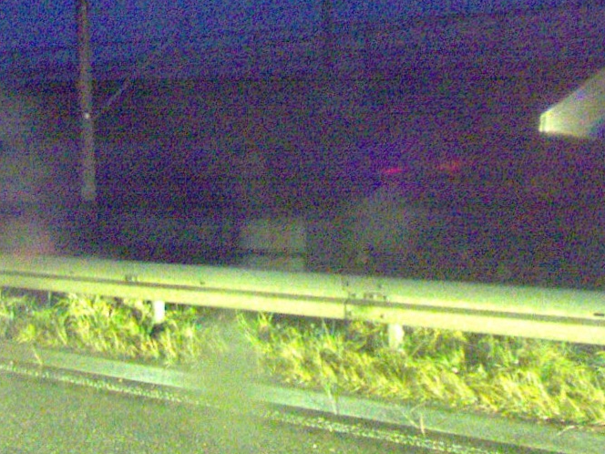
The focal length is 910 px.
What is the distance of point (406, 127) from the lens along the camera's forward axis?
19554 millimetres

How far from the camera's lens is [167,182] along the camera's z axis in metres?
30.6

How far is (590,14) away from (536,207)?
4700mm

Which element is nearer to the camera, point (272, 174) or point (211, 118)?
point (211, 118)

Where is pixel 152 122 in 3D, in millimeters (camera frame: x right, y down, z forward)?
(-3554, -2424, 21687)

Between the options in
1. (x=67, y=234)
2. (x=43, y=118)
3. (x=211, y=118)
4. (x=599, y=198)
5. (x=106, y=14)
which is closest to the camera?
(x=106, y=14)

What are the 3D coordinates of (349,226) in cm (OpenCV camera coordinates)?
(122, -3, 2737)

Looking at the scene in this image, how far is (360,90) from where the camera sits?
18177mm

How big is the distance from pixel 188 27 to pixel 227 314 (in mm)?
9484

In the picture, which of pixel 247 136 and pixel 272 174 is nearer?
pixel 247 136

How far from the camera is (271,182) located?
22.3 m

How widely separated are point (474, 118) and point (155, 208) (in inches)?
601

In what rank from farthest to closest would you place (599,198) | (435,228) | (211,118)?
(435,228)
(599,198)
(211,118)

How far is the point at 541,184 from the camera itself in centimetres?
2469

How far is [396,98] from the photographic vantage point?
58.6 feet

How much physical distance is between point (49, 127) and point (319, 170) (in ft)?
27.0

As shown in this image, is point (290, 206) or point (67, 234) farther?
point (67, 234)

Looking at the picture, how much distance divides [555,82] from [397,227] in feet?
34.4

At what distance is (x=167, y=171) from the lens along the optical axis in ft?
100

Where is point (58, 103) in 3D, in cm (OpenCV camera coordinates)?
(-597, -295, 2183)

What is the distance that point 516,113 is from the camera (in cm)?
1772

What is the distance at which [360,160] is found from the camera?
27.0 metres

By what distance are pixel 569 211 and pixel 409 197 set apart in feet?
13.3
